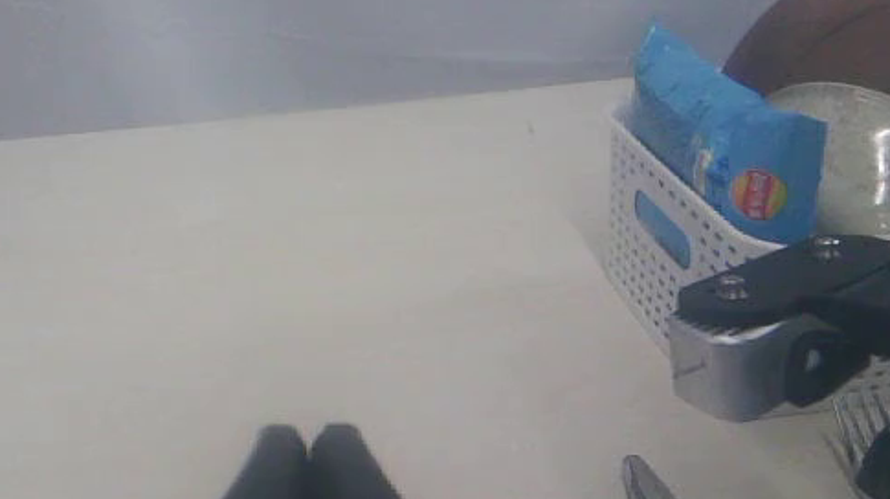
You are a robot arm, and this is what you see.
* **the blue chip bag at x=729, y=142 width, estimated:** 1.6 inches
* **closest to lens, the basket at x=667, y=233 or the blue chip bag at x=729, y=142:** The blue chip bag
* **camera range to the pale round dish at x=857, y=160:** 13.3 inches
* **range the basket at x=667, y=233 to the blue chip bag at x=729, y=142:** 2.4 inches
